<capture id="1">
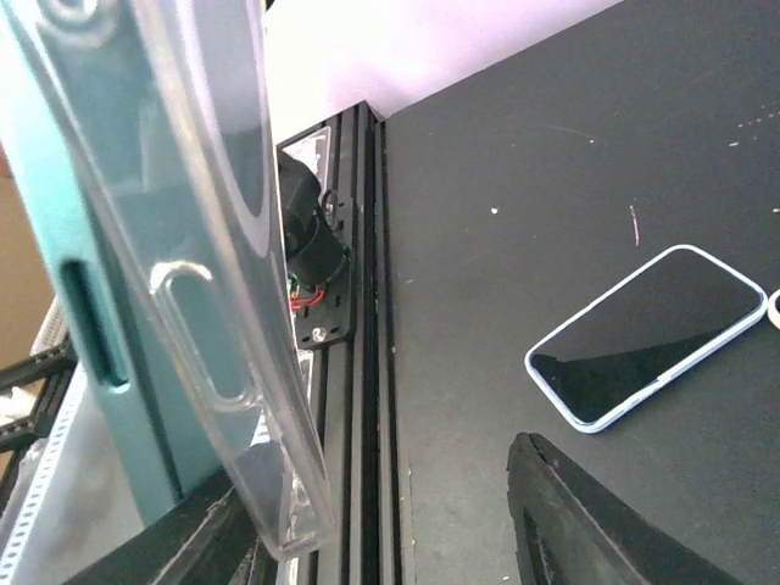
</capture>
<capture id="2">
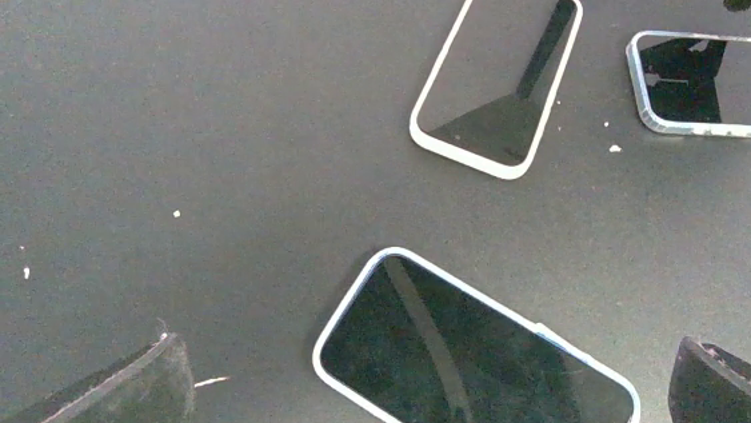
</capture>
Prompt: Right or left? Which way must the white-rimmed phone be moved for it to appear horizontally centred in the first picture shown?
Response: left

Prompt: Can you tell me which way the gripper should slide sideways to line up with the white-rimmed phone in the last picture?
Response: right

